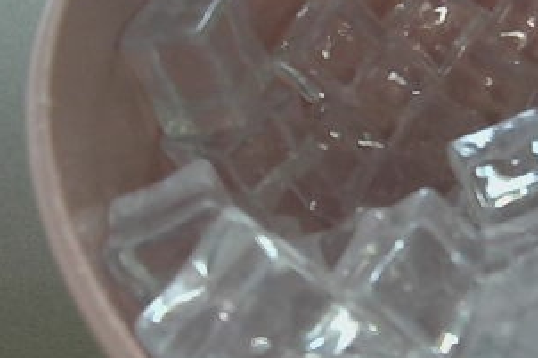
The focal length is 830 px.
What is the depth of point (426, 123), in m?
0.227
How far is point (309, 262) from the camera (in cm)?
14.5
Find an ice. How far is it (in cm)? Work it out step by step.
Pixel: (141, 241)
Edges: (113, 274), (208, 163)
Apparent size = √((208 - 113)² + (274 - 163)²) = 146 px
Real size ≈ 2.7 cm
Depth = focal length × real size / apparent size = 830 × 2.7 / 146 = 15.3 cm
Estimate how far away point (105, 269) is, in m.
0.141
